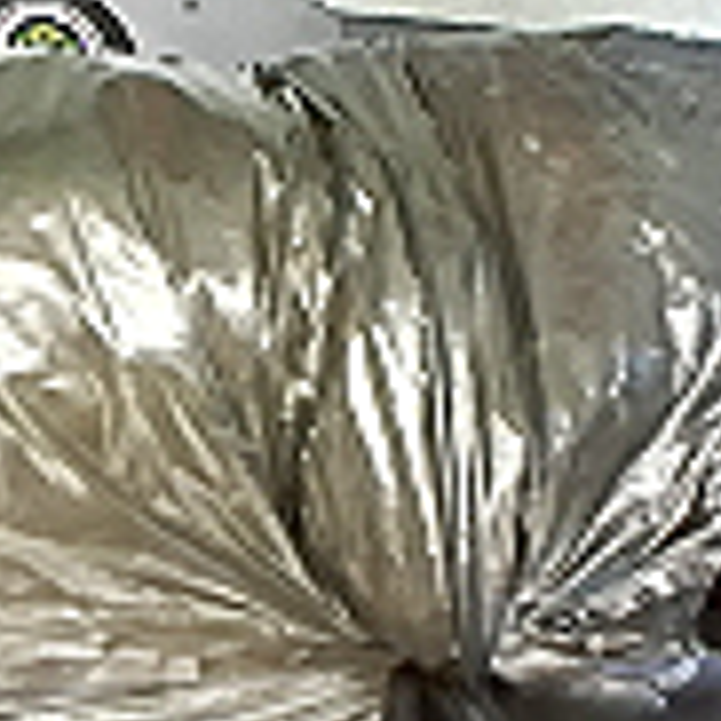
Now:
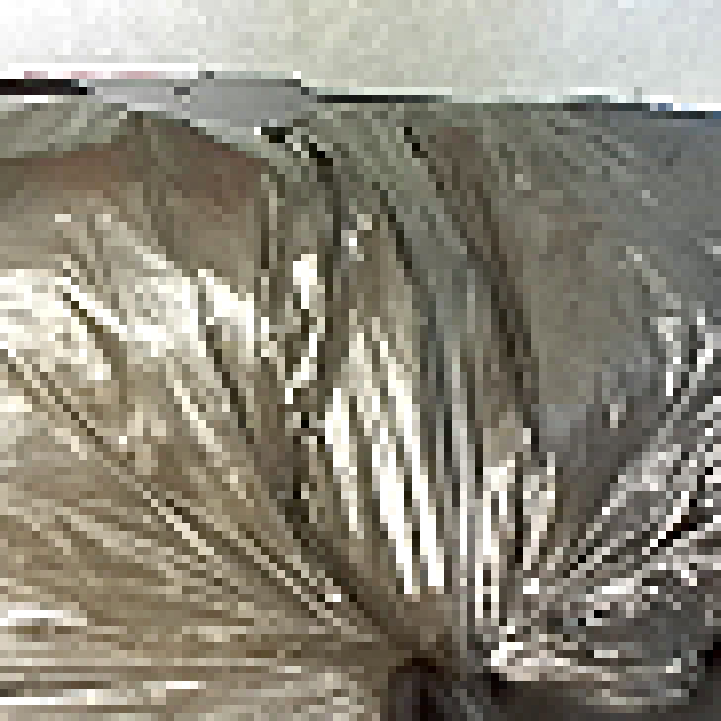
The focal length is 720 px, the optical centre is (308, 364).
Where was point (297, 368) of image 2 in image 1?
moved
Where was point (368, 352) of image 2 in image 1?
moved
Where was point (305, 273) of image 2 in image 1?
moved
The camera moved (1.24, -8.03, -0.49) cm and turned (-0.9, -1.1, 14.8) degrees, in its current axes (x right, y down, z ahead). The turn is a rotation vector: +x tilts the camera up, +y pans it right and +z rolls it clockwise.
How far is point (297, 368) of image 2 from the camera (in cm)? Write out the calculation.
Same point in image 1: it moved, so can't triangulate
Depth by eye ~ 12.5 cm
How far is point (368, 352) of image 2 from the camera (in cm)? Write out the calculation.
Same point in image 1: it moved, so can't triangulate
Depth by eye ~ 12.6 cm
